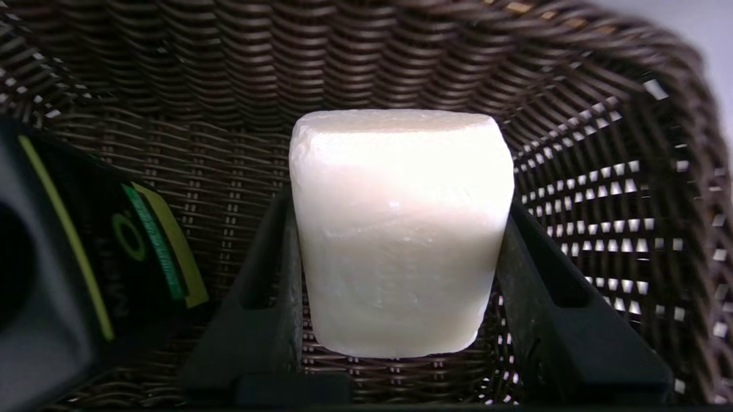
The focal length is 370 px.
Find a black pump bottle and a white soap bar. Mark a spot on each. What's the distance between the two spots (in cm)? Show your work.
Black pump bottle: pixel (132, 251), depth ≈ 11.7 cm
White soap bar: pixel (401, 229), depth ≈ 10.9 cm
Gap across the image ≈ 8.6 cm
Depth gap = 11.7 - 10.9 = 0.8 cm
Straight-line distance = sqrt(gap across the image^2 + depth gap^2) = sqrt(8.6^2 + 0.8^2) = 8.6 cm
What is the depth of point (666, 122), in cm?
13.7
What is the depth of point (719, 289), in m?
0.12
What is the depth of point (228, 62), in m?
0.15
